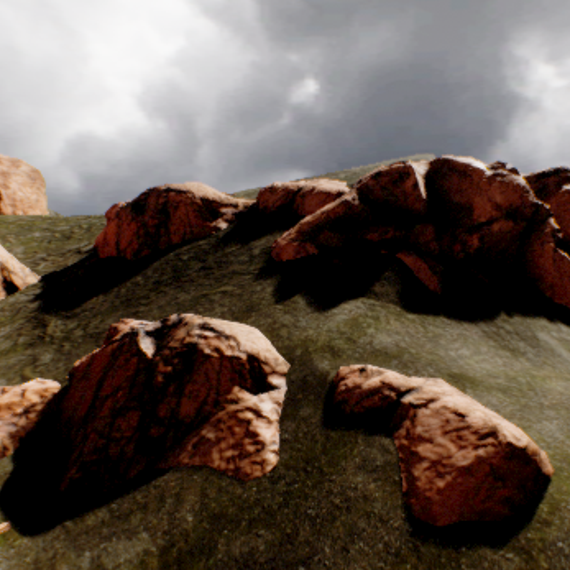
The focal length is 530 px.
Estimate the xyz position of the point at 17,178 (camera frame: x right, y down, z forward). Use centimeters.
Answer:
(-2613, -1042, 5586)

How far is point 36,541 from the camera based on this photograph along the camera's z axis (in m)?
10.7

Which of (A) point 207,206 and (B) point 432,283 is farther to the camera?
(A) point 207,206

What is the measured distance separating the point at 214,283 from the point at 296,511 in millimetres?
11089

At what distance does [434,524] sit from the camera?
27.9ft

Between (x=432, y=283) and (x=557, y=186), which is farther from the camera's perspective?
(x=557, y=186)

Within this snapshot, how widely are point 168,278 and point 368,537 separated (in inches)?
584

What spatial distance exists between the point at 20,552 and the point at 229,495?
4066 millimetres

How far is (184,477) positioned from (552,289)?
46.7 feet

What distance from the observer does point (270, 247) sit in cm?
2040

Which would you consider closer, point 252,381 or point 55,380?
point 252,381

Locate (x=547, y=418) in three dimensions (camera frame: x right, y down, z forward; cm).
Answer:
(590, 299, 1108)

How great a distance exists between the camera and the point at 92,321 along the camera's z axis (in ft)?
67.3

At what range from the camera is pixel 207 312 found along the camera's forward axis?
17.4 metres

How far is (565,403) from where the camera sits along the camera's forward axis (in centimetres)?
1182

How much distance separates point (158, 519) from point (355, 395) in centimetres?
469

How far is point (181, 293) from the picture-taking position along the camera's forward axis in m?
19.8

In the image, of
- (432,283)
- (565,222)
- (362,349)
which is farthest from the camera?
(565,222)

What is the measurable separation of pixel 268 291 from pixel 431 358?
6176 mm

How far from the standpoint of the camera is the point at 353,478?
32.2ft

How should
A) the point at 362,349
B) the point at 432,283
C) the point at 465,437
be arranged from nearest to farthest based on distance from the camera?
1. the point at 465,437
2. the point at 362,349
3. the point at 432,283

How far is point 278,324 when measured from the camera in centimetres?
1519

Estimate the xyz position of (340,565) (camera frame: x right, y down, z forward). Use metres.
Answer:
(0.94, 4.59, 8.34)
